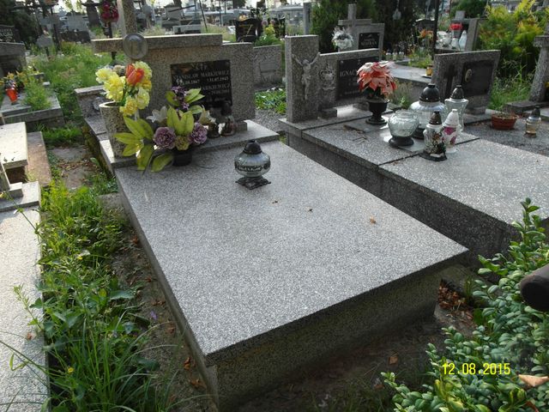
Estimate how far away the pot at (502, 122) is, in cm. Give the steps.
Edges: (490, 120), (516, 121)
True span ≈ 23.9 cm
Span in pixels = √((516 − 490)² + (121 − 120)²) = 26 px
Focal length ≈ 380 px
Depth = focal length × true span / span in pixels = 380 × 23.9 / 26 = 349.3 cm
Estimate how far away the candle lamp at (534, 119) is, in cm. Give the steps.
Edges: (538, 106), (528, 135)
True span ≈ 24.8 cm
Span in pixels = √((538 − 528)² + (135 − 106)²) = 31 px
Depth = focal length × true span / span in pixels = 380 × 24.8 / 31 = 304.0 cm
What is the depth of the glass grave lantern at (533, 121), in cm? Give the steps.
Edges: (538, 106), (528, 135)
True span ≈ 24.5 cm
Span in pixels = √((538 − 528)² + (135 − 106)²) = 31 px
Depth = focal length × true span / span in pixels = 380 × 24.5 / 31 = 300.3 cm
